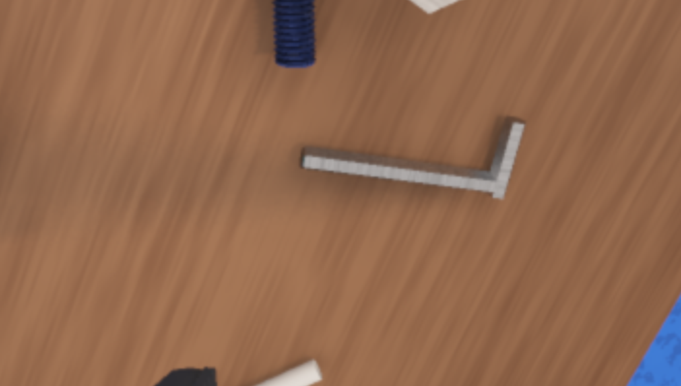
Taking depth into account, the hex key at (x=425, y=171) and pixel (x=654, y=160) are 5.6 centimeters apart.
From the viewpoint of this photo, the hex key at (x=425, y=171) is 19.0 centimeters away.
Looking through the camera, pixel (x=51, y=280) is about 19.5 centimeters away.
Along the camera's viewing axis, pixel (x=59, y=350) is 20.2 centimeters out.
